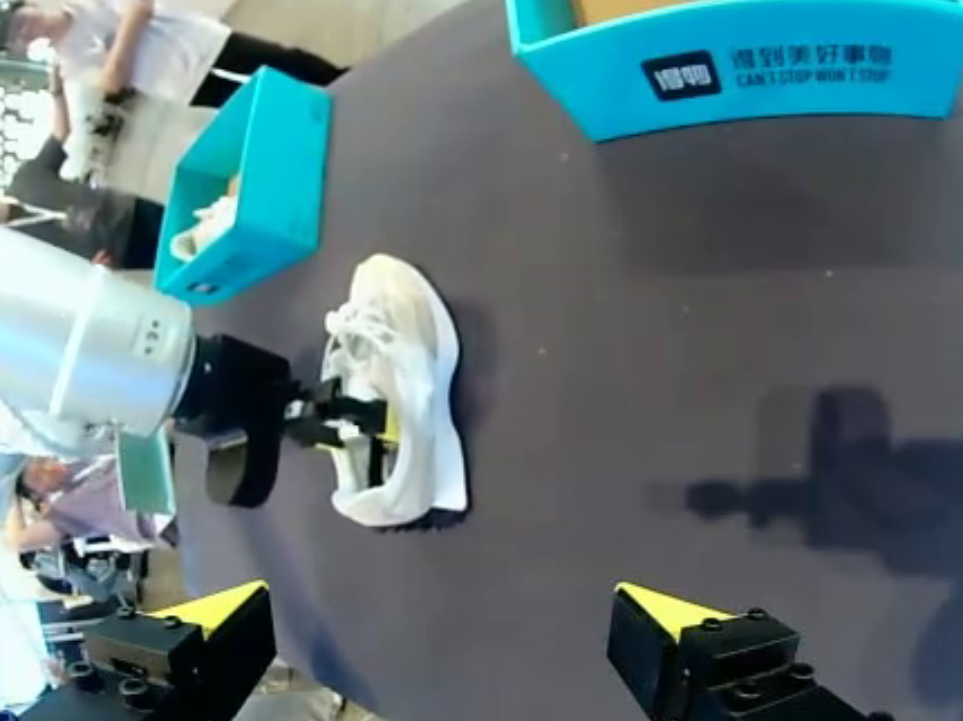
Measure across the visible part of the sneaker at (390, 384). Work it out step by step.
Actual size ≈ 26.8 cm
Endpoints: (383, 255), (399, 526)
Apparent size = √((399 − 383)² + (526 − 255)²) = 271 px
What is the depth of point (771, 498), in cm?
28.4
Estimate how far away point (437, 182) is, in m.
0.49
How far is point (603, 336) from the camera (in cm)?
37.4
